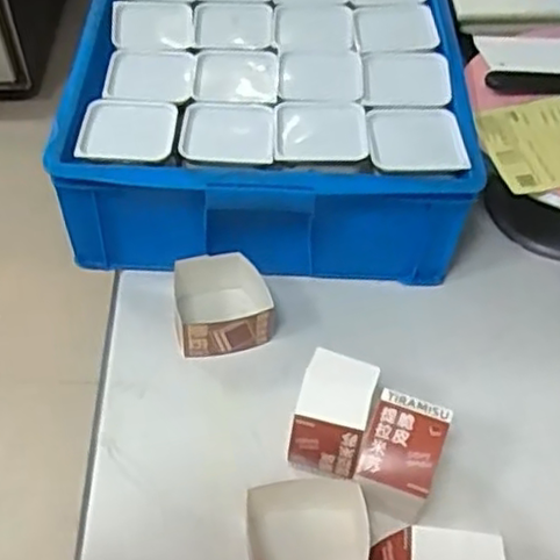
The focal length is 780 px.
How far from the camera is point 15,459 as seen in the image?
2.04 metres

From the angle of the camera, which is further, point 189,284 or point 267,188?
point 189,284

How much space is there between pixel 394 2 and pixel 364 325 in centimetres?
39.5

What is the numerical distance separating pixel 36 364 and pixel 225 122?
137.7 cm

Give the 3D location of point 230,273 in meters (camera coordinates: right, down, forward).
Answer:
(-0.052, -0.006, 0.806)

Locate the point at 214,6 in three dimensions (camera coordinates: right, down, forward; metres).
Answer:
(-0.078, -0.320, 0.917)

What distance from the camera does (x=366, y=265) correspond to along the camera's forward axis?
0.84m

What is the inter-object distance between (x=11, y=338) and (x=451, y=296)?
4.939 ft

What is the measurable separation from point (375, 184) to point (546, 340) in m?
0.25

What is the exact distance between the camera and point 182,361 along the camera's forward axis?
780 millimetres

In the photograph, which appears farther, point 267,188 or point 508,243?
point 508,243

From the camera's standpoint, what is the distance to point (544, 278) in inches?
34.28

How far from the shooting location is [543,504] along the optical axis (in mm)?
692

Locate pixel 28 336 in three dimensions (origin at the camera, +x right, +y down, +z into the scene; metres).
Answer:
(-0.668, 0.149, 2.013)

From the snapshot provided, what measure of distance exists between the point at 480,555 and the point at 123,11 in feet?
2.27

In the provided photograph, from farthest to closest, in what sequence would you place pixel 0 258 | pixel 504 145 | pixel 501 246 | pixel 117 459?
pixel 0 258
pixel 501 246
pixel 504 145
pixel 117 459

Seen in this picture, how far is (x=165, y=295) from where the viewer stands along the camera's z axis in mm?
845

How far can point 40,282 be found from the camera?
1.98 meters

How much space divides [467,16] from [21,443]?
5.338 ft

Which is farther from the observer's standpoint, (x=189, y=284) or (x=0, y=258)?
(x=0, y=258)

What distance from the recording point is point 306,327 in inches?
32.17

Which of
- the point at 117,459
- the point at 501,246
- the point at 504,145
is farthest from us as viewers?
the point at 501,246

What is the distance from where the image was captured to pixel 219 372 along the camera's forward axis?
2.534ft
